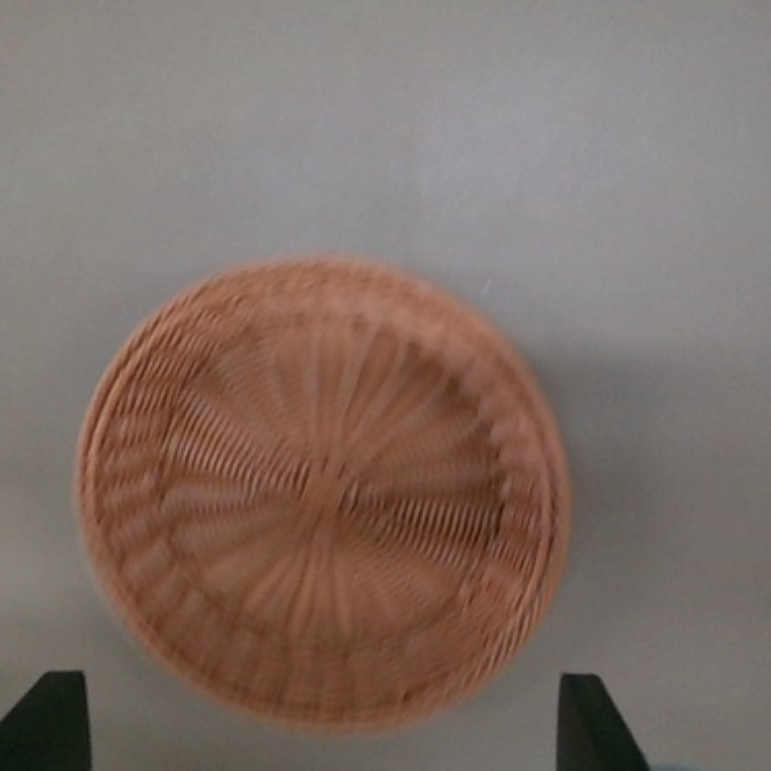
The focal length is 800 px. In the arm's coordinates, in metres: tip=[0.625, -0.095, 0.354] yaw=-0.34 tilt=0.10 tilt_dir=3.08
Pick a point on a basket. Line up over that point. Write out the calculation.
Basket: at (322, 491)
Spot straight below the gripper: (419, 408)
Offset right in the image ≈ -0.062 m
Offset up in the image ≈ -0.055 m
Image right, in the arm's axes = (cos(yaw), sin(yaw)) = (cos(-0.34), sin(-0.34)) = (0.943, -0.333)
Image up, in the arm's axes = (-sin(yaw), cos(yaw)) = (0.333, 0.943)
Move = offset right × image right + offset up × image up = -0.062 × (0.943, -0.333) + (-0.055) × (0.333, 0.943) = (-0.077, -0.031) m
New position = tip + move = (0.625, -0.095) + (-0.077, -0.031) = (0.548, -0.126) m
Length of the move = √((-0.077)² + (-0.031)²) = 0.083 m
Already lined up (within 0.02 m)? 0.083 ≥ 0.02, so no
